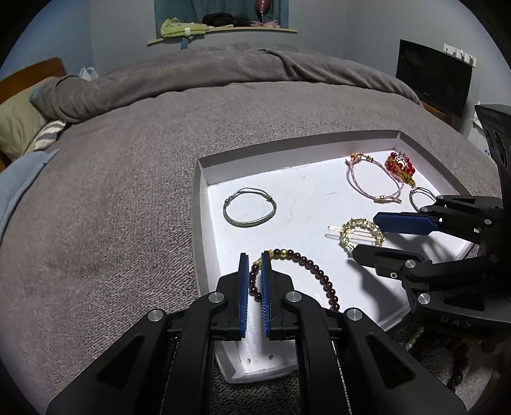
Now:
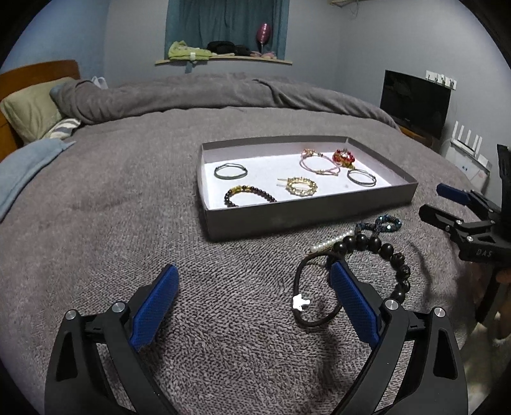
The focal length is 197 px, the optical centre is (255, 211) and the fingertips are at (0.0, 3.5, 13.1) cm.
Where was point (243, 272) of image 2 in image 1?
out of view
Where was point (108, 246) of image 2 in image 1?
[91, 359]
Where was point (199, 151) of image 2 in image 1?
[197, 168]
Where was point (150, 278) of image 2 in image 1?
out of view
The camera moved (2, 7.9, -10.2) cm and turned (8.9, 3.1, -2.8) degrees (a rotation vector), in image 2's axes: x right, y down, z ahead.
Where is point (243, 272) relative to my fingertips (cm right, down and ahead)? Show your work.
Match in image 1: out of view, so can't triangulate
Depth by eye: about 13.9 cm
Right of the camera: about -0.9 cm
Down from the camera: about 4.5 cm
From the fingertips = (right, down, depth) - fingertips = (-0.9, 4.5, 13.9) - (0.0, 3.5, 13.1) = (-0.9, 1.0, 0.8) cm
Between the fingers? maybe
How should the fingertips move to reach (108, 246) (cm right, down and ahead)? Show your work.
Match in image 1: (91, 359)
Lens distortion: too large to triangulate
Depth by eye: about 14.5 cm
Right of the camera: about -13.7 cm
Down from the camera: about 3.3 cm
From the fingertips = (right, down, depth) - fingertips = (-13.7, 3.3, 14.5) - (0.0, 3.5, 13.1) = (-13.7, -0.2, 1.4) cm
Between the fingers? no
